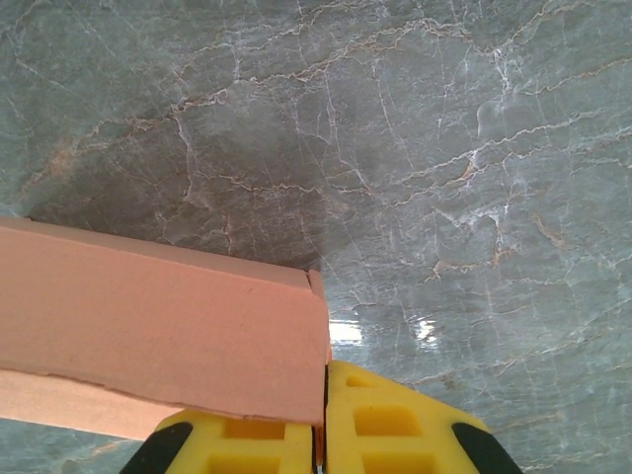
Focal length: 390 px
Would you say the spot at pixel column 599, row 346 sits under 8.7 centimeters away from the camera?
No.
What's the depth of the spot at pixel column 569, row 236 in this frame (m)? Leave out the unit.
0.194
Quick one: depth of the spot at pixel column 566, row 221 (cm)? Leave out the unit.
19.2
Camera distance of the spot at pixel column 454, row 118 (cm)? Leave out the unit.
17.6
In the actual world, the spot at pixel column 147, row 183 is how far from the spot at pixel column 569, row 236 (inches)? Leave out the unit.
8.4
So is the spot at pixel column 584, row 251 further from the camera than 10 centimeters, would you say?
Yes.
